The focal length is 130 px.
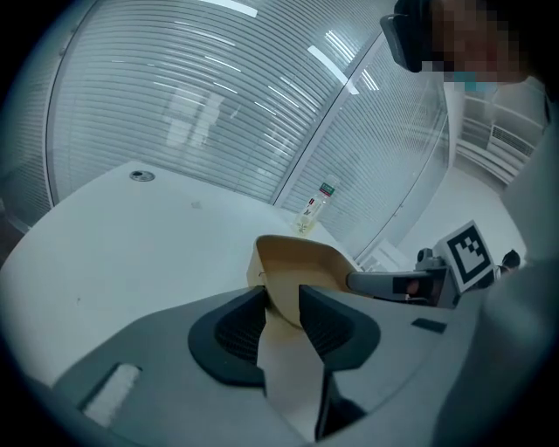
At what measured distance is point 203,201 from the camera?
0.960 ft

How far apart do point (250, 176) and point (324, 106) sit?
14.92 inches

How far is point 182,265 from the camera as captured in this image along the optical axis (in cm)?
14.9

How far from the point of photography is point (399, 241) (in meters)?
1.549

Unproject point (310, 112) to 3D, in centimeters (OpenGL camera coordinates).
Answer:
(10.8, 38.7, -37.7)

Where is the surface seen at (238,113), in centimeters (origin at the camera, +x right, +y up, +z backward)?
(-12.4, 32.7, -31.8)

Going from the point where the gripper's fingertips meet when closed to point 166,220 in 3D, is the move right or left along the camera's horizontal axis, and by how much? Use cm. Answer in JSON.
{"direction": "left", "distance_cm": 20.4}

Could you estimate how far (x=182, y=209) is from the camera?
23.2 centimetres

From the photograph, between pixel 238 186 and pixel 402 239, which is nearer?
pixel 238 186

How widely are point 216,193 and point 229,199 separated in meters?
0.042

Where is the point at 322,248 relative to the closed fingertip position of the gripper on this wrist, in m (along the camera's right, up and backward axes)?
(0.051, 0.018, -0.063)

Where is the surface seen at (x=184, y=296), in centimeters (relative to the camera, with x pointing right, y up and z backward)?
(-11.0, -8.6, -12.2)

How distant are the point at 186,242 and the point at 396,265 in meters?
1.595

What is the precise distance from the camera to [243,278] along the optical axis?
0.187 m

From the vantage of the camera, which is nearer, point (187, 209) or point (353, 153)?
point (187, 209)

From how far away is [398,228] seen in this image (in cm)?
120.8

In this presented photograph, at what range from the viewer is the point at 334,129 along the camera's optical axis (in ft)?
1.424

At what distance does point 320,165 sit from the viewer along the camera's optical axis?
51.3cm

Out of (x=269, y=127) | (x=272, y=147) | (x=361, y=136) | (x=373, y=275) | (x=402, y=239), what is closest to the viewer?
(x=373, y=275)

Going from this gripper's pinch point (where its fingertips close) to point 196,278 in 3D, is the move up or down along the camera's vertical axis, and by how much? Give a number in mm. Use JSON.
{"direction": "down", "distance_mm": 20}

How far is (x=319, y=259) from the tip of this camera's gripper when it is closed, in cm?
8.3

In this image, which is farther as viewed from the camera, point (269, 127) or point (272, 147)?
point (272, 147)

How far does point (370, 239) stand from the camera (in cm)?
107.7

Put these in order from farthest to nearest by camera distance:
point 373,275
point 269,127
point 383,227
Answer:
point 383,227 > point 269,127 > point 373,275

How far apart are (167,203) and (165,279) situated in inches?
6.61

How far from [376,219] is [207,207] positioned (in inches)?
44.00

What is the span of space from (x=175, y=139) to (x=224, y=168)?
17.7cm
